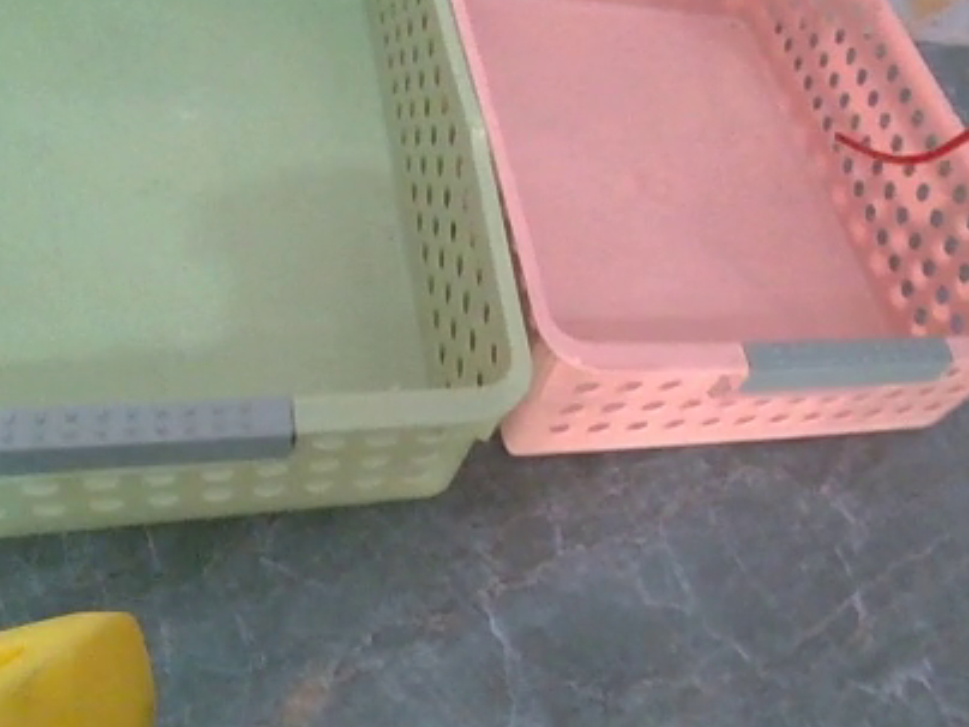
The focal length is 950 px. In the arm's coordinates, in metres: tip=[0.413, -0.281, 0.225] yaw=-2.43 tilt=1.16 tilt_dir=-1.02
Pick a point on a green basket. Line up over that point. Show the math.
Green basket: pixel (176, 255)
Where the gripper would land: below the image
Error right in the image: about -0.093 m
Error up in the image: about 0.198 m
Image right, in the arm's axes = (cos(yaw), sin(yaw)) = (cos(-2.43), sin(-2.43)) = (-0.757, -0.653)
Image up, in the arm's axes = (-sin(yaw), cos(yaw)) = (0.653, -0.757)
Move = error right * image right + error up * image up = -0.093 * (-0.757, -0.653) + 0.198 * (0.653, -0.757) = (0.200, -0.089) m
New position = tip + move = (0.413, -0.281) + (0.200, -0.089) = (0.613, -0.370) m
Length of the move = sqrt(0.200^2 + (-0.089)^2) = 0.219 m
Lined up already (within 0.02 m)? 0.219 >= 0.02, so no
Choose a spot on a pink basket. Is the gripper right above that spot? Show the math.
Pink basket: pixel (739, 281)
Where the gripper would land: below the image
Error right in the image: about 0.133 m
Error up in the image: about 0.242 m
Image right, in the arm's axes = (cos(yaw), sin(yaw)) = (cos(-2.43), sin(-2.43)) = (-0.757, -0.653)
Image up, in the arm's axes = (-sin(yaw), cos(yaw)) = (0.653, -0.757)
Move = error right * image right + error up * image up = 0.133 * (-0.757, -0.653) + 0.242 * (0.653, -0.757) = (0.057, -0.270) m
New position = tip + move = (0.413, -0.281) + (0.057, -0.270) = (0.470, -0.551) m
Length of the move = sqrt(0.057^2 + (-0.270)^2) = 0.276 m
Lined up (within 0.02 m)? 0.276 >= 0.02, so no
